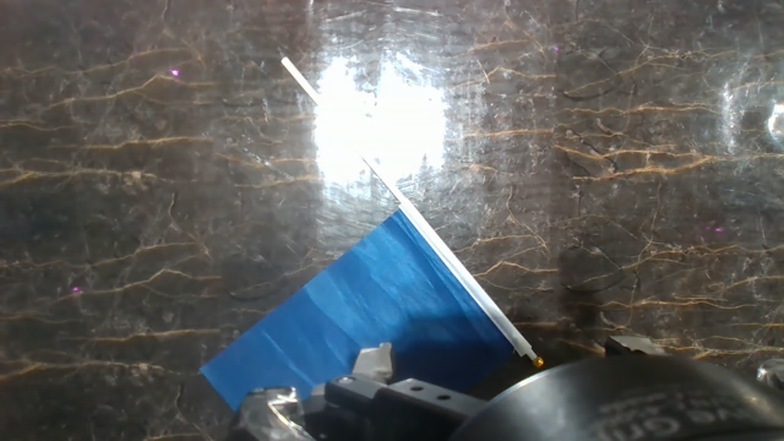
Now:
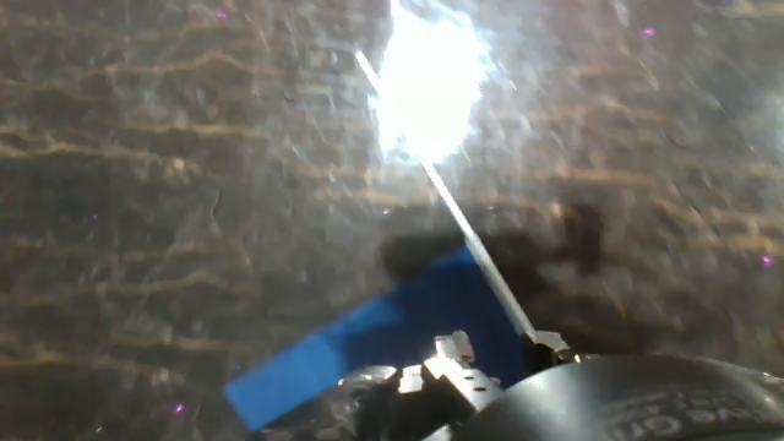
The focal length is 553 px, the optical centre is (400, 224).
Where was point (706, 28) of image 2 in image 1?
out of view
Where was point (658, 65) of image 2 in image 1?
out of view
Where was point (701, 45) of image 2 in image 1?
out of view
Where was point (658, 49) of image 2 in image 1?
out of view
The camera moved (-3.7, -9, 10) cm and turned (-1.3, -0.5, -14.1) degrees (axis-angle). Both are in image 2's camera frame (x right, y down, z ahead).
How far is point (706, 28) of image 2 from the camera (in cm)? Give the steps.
Match in image 1: out of view, so can't triangulate
Estimated depth ~ 31.4 cm
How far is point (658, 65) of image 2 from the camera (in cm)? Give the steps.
Match in image 1: out of view, so can't triangulate
Estimated depth ~ 31.5 cm
